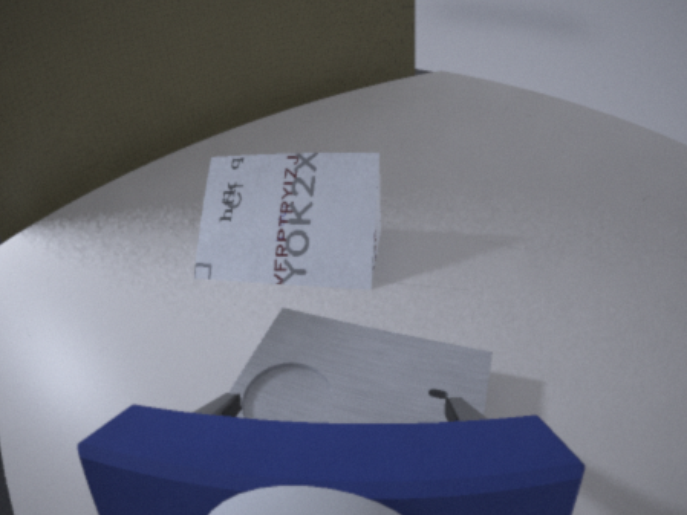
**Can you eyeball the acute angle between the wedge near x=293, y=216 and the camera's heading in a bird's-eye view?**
approximately 77 deg

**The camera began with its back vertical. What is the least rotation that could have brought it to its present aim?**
approximately 38 deg

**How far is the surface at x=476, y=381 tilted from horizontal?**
approximately 0 deg

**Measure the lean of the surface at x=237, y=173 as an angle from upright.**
approximately 47 deg

